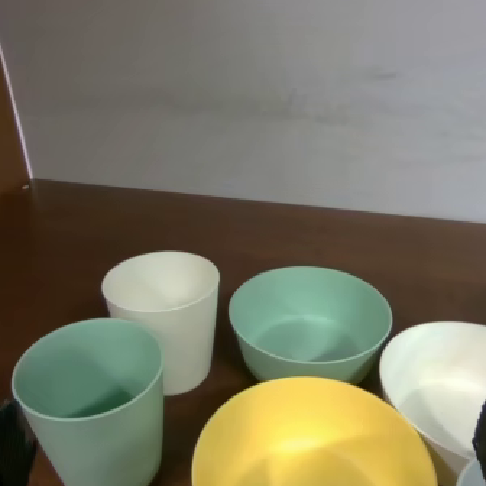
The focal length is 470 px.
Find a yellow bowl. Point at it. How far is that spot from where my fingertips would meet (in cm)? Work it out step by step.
Where the fingertips would meet: at (254, 423), depth ≈ 9.5 cm
Yellow bowl: at (310, 452), depth ≈ 28.7 cm
Ahead = object depth - fingertip depth = 28.7 - 9.5 = 19.2 cm
Right of the fingertips ≈ 3.2 cm
Down from the fingertips ≈ 8.5 cm
Total distance = sqrt(ahead^2 + right^2 + down^2) = sqrt(19.2^2 + 3.2^2 + 8.5^2) = 21.2 cm
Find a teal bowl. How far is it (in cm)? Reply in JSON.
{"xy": [310, 314], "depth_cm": 41.0}
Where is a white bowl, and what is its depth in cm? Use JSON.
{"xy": [452, 362], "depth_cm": 34.1}
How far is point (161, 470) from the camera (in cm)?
28.4
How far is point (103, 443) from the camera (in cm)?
22.7
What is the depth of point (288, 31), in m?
0.548
